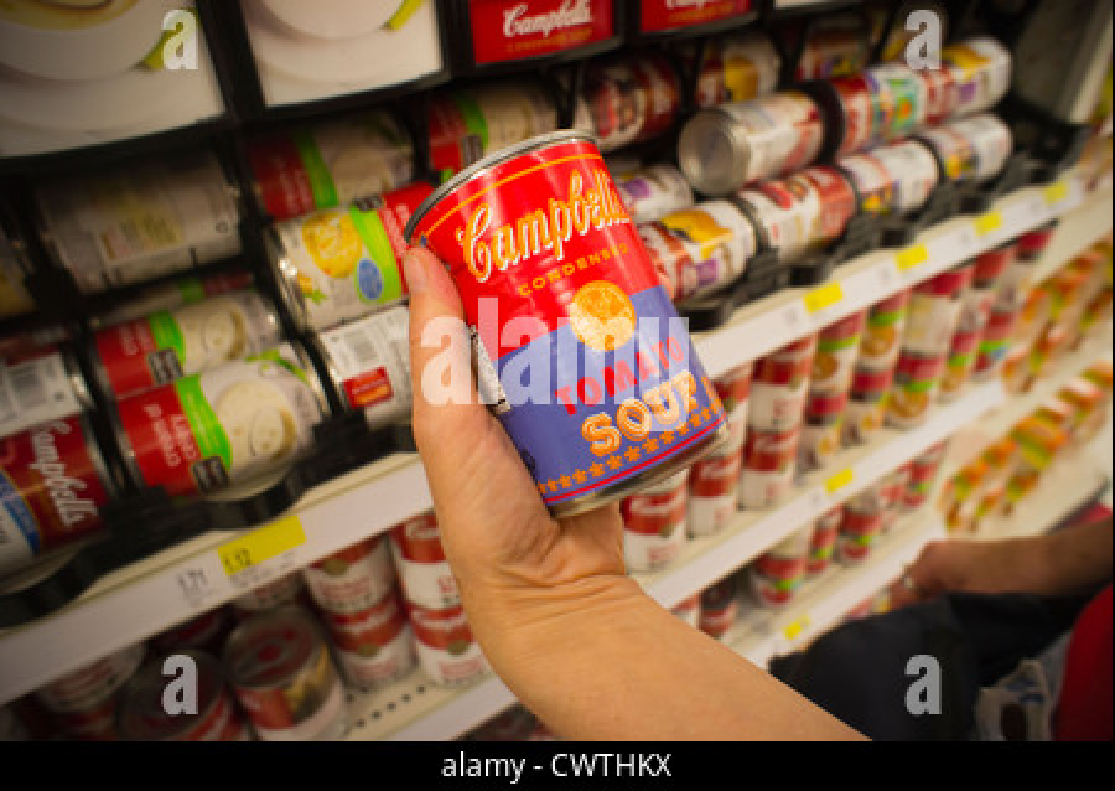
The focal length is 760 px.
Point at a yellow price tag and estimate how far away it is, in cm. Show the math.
Position in the image: (261, 544)
Opposite edges: (221, 564), (301, 526)
Size in pixels = √((301 - 221)² + (564 - 526)²) = 89 px
Physical size ≈ 3.4 cm
Distance from the camera = focal length · physical size / size in pixels = 760 · 3.4 / 89 = 29.0 cm
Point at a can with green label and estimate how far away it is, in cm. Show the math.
Position in the image: (221, 422)
Opposite edges: (125, 457), (323, 390)
Size in pixels = √((323 - 125)² + (457 - 390)²) = 209 px
Physical size ≈ 8.2 cm
Distance from the camera = focal length · physical size / size in pixels = 760 · 8.2 / 209 = 29.8 cm
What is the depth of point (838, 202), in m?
0.431
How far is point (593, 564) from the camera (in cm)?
27.9
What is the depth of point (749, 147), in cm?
39.5
